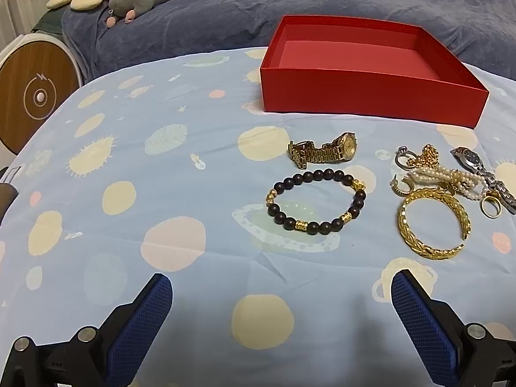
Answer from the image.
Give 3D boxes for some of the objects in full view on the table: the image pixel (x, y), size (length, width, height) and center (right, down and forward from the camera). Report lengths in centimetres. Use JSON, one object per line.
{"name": "gold wristwatch", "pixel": [343, 148], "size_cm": [5.6, 2.3, 1.7], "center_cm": [5.2, -3.6, 21.4]}

